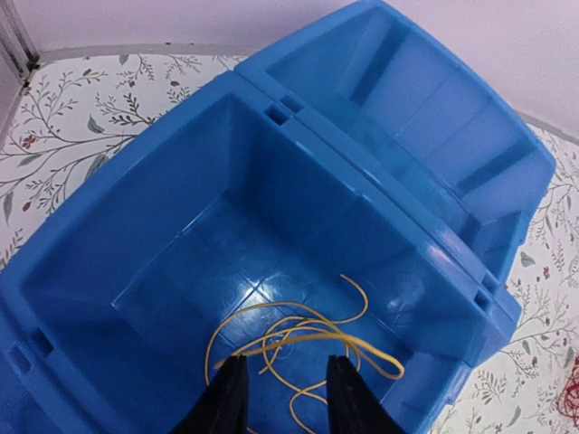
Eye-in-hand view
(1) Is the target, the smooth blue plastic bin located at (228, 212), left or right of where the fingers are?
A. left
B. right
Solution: A.
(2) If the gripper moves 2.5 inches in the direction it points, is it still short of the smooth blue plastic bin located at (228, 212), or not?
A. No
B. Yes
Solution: B.
